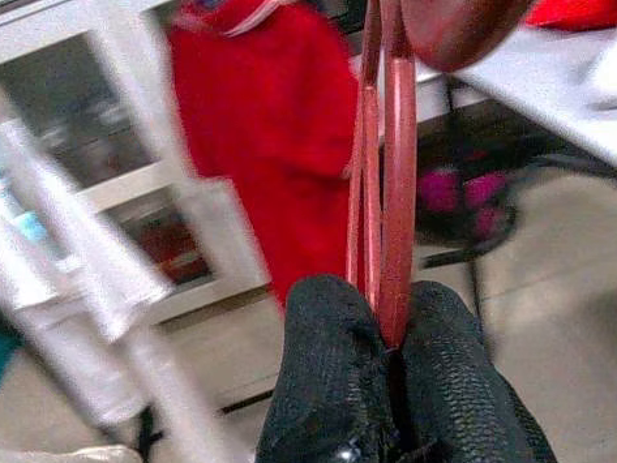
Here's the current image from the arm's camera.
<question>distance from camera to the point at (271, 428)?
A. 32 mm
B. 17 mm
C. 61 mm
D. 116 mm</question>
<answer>C</answer>
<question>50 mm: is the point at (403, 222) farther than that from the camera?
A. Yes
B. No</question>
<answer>A</answer>
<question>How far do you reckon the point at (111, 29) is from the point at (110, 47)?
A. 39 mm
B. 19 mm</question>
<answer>A</answer>
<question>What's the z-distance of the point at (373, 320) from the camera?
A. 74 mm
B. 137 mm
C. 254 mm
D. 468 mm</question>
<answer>A</answer>
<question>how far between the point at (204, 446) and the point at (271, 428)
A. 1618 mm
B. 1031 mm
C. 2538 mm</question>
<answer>B</answer>
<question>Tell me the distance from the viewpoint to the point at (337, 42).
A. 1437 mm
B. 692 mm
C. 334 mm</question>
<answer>B</answer>
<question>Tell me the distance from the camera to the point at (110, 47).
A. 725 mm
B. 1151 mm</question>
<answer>B</answer>
